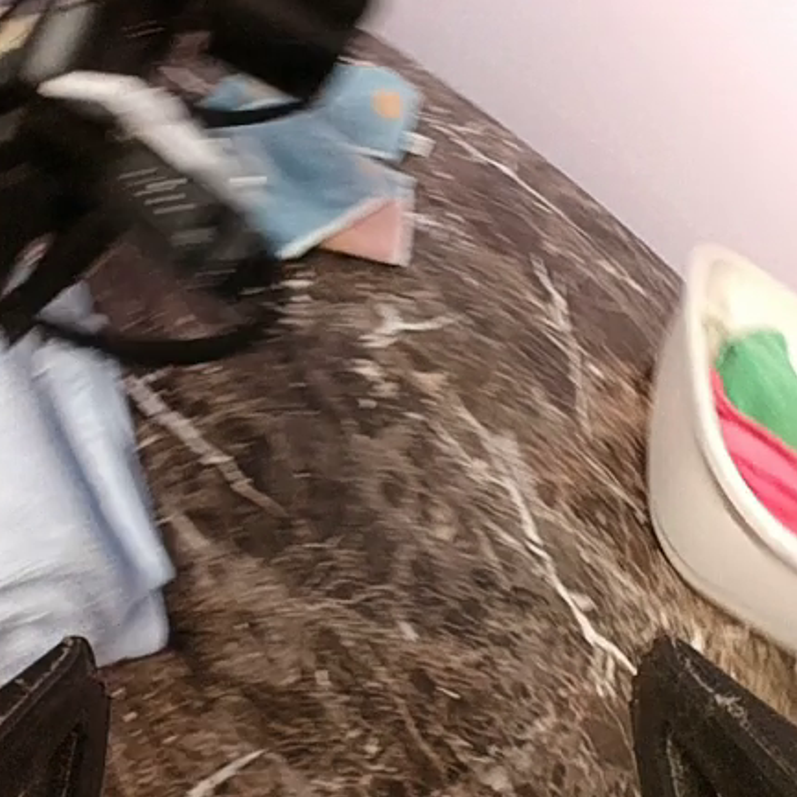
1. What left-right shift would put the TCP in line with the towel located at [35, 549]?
left: 8.6 centimeters
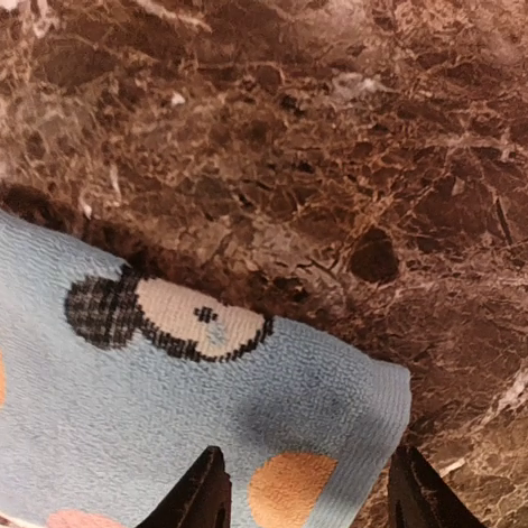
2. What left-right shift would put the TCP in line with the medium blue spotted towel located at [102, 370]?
left: 6.0 centimeters
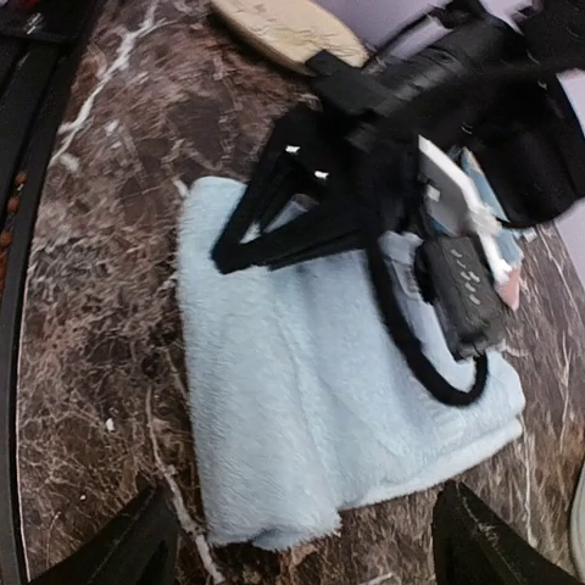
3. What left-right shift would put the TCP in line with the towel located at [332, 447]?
right: 1.4 centimeters
